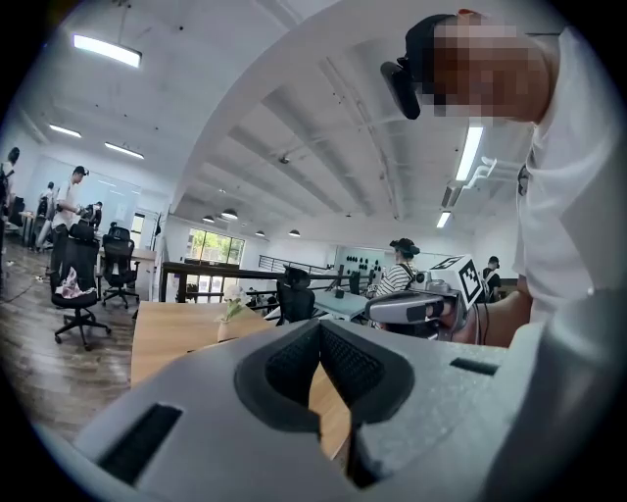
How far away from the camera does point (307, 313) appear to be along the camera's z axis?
1185 mm

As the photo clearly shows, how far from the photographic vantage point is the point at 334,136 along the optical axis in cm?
247.7

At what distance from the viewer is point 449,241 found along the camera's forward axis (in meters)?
4.111

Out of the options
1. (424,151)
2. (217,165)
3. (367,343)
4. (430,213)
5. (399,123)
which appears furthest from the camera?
(430,213)

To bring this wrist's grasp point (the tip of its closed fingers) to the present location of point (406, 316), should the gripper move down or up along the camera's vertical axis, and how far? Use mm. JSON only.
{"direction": "down", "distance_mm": 34}

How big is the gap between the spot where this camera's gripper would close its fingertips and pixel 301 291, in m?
1.139

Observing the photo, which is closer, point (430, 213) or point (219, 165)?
point (219, 165)

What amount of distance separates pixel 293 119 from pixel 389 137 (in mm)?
1726

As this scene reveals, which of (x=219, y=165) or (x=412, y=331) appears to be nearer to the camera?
(x=412, y=331)

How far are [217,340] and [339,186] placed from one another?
15.216ft

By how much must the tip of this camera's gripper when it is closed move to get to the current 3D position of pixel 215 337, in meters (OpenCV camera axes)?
(-0.514, 0.401, 0.494)

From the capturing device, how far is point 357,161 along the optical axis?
3.055 meters

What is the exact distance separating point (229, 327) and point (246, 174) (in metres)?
4.750

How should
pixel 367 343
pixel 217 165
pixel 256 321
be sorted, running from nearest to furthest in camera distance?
pixel 367 343, pixel 256 321, pixel 217 165

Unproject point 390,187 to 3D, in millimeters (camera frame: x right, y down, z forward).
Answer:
(1909, -1535, 3334)

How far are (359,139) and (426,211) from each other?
3.515 metres

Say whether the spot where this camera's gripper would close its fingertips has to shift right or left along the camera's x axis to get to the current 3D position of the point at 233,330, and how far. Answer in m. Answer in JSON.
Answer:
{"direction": "left", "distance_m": 0.471}

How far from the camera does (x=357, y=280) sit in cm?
346.6

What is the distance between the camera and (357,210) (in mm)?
5706

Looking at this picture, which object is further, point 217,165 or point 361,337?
point 217,165

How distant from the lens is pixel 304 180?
4312 mm

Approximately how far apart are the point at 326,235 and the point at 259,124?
4570 millimetres

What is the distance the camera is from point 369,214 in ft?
18.252

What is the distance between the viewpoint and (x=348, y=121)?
80.00 inches

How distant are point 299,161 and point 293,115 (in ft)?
4.555

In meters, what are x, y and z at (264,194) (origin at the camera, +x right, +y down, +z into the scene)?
(-1.894, -2.038, 5.228)

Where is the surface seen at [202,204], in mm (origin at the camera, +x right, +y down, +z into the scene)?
(-5108, -2022, 5664)
